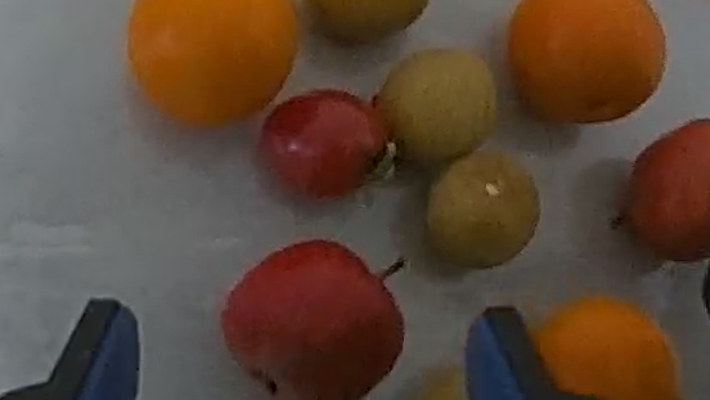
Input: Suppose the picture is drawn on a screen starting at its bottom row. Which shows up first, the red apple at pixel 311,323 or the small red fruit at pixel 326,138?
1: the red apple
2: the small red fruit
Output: 1
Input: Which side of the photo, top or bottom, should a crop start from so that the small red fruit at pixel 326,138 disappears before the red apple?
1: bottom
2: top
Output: 2
